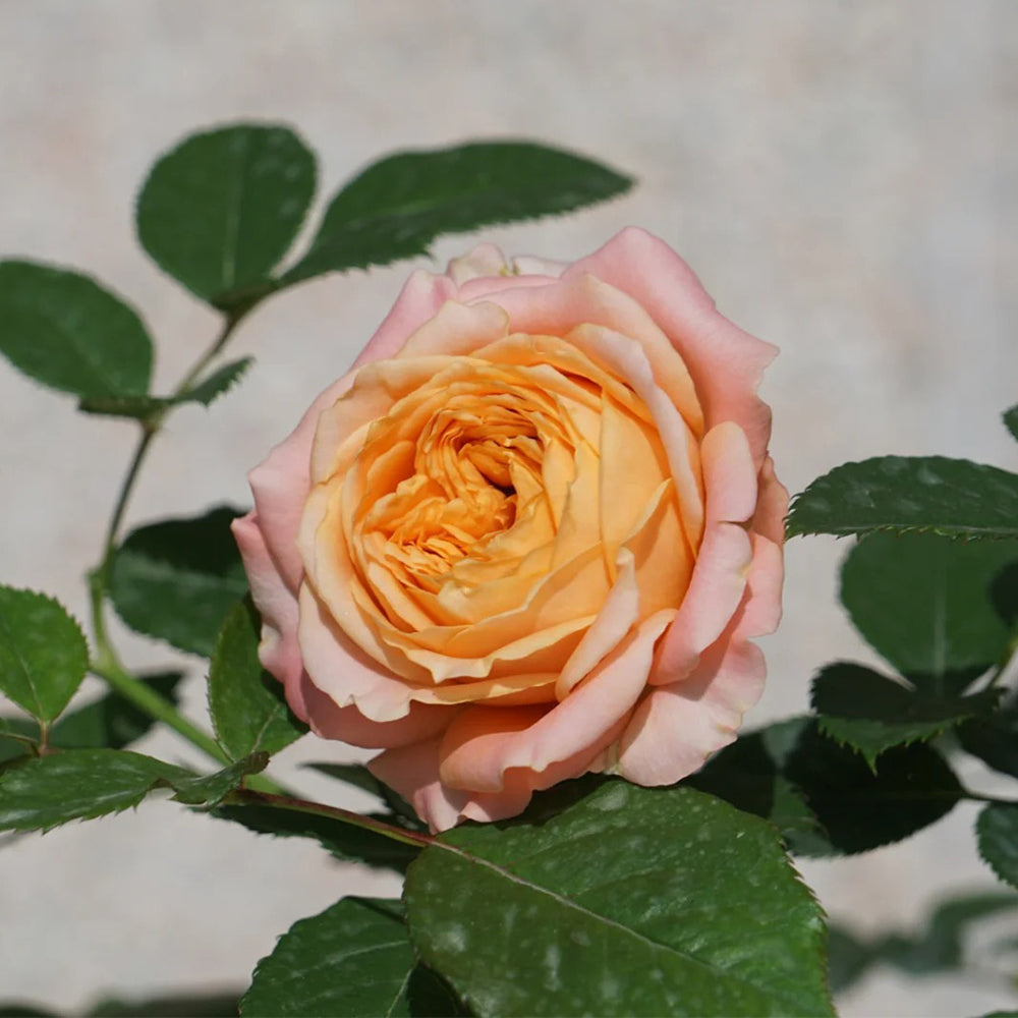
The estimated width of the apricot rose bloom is 7cm.
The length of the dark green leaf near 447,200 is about 6cm.
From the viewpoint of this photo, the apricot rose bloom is 26cm away.
